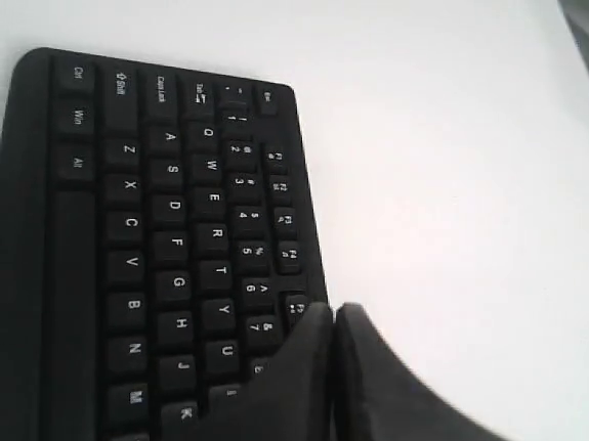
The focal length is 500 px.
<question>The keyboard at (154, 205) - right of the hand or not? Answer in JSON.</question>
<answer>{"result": false}</answer>
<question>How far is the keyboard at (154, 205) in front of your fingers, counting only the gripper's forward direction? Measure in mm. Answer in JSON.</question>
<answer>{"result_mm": 117}</answer>
